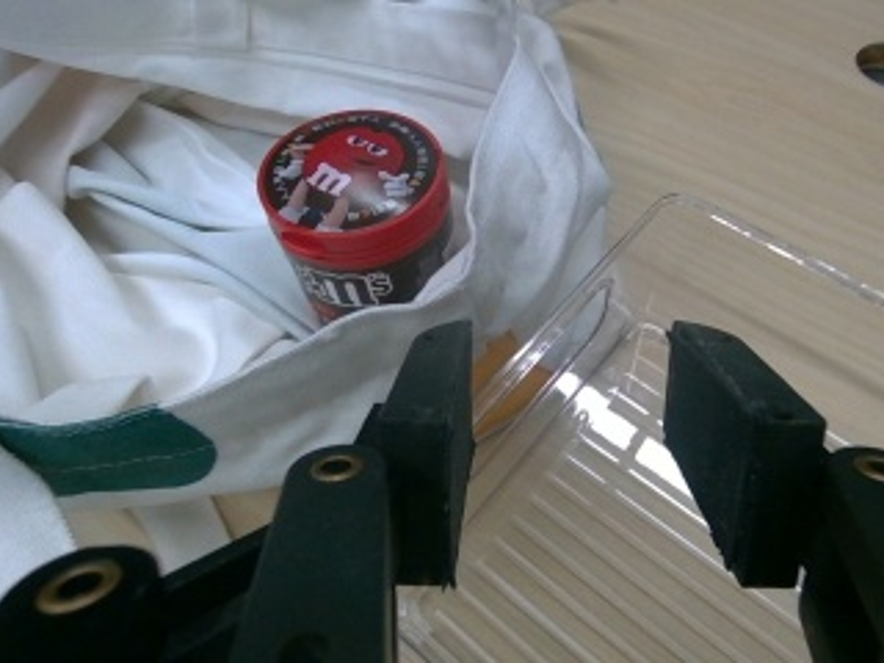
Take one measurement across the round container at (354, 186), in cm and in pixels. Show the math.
True size ≈ 5.8 cm
Edges: (275, 232), (449, 187)
Apparent size = √((449 − 275)² + (232 − 187)²) = 180 px
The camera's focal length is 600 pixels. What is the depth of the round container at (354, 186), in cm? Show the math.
Depth = focal length × true size ÷ apparent size = 600 × 5.8 ÷ 180 = 19.3 cm
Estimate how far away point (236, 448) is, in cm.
15.5
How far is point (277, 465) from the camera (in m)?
0.163
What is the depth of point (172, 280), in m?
0.267
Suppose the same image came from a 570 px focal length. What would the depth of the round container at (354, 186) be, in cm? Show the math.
Depth = focal length × true size ÷ apparent size = 570 × 5.8 ÷ 180 = 18.4 cm
